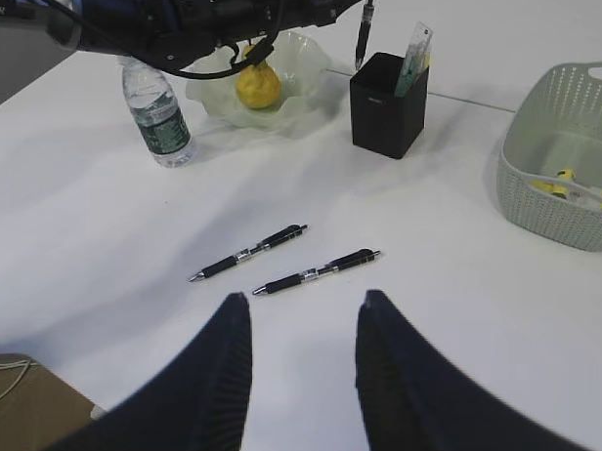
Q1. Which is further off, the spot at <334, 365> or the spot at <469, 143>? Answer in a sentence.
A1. Checking the spot at <334, 365> against the spot at <469, 143>, the farther from the camera turns out to be the spot at <469, 143>.

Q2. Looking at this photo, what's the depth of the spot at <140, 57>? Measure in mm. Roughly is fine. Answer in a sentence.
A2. The camera sees the spot at <140, 57> at a depth of 421 mm.

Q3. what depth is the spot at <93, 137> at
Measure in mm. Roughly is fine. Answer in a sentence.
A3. The spot at <93, 137> sits 752 mm from the camera.

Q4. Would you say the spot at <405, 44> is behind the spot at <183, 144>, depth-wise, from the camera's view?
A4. Yes.

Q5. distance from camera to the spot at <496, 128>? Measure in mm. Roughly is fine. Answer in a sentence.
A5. Seen from the camera, the spot at <496, 128> lies at a depth of 639 mm.

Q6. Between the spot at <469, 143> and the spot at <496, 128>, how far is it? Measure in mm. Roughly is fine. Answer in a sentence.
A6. The vector from the spot at <496, 128> to the spot at <469, 143> has a length of 46 mm.

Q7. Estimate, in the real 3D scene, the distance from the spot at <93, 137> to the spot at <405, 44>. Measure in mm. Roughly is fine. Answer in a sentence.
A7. Taking depth into account, the spot at <93, 137> and the spot at <405, 44> are 528 mm apart.

